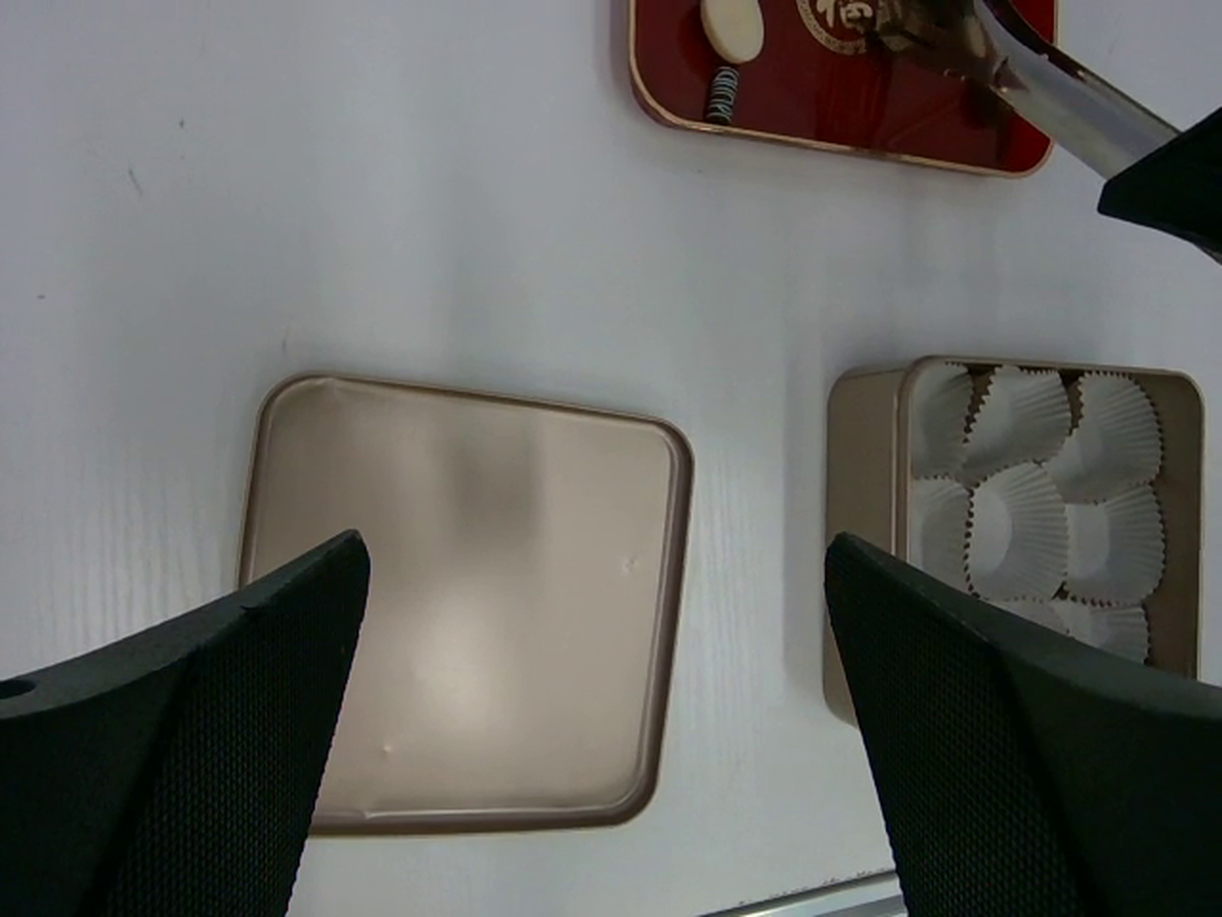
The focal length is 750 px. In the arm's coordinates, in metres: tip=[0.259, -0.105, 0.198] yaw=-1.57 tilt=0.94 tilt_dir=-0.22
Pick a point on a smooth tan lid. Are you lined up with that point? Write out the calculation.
Smooth tan lid: pixel (520, 524)
Spot straight below the gripper: (475, 518)
Error right in the picture ≈ 0.019 m
Error up in the picture ≈ -0.003 m
Picture right, in the arm's axes = (cos(yaw), sin(yaw)) = (cos(-1.57), sin(-1.57)) = (0.001, -1.000)
Picture up, in the arm's axes = (-sin(yaw), cos(yaw)) = (1.000, 0.001)
Move = error right × picture right + error up × picture up = 0.019 × (0.001, -1.000) + (-0.003) × (1.000, 0.001) = (-0.003, -0.019) m
Target = tip + move = (0.259, -0.105) + (-0.003, -0.019) = (0.256, -0.124) m
Distance to move = √((-0.003)² + (-0.019)²) = 0.019 m
Lined up (within 0.02 m)? 0.019 < 0.02, so yes
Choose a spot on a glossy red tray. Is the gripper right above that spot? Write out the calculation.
Glossy red tray: pixel (825, 90)
Spot straight below the gripper: (475, 518)
Error right in the picture ≈ 0.171 m
Error up in the picture ≈ 0.211 m
Picture right, in the arm's axes = (cos(yaw), sin(yaw)) = (cos(-1.57), sin(-1.57)) = (0.001, -1.000)
Picture up, in the arm's axes = (-sin(yaw), cos(yaw)) = (1.000, 0.001)
Move = error right × picture right + error up × picture up = 0.171 × (0.001, -1.000) + 0.211 × (1.000, 0.001) = (0.211, -0.171) m
Target = tip + move = (0.259, -0.105) + (0.211, -0.171) = (0.470, -0.276) m
Distance to move = √(0.211² + (-0.171)²) = 0.272 m
Lined up (within 0.02 m)? 0.272 ≥ 0.02, so no
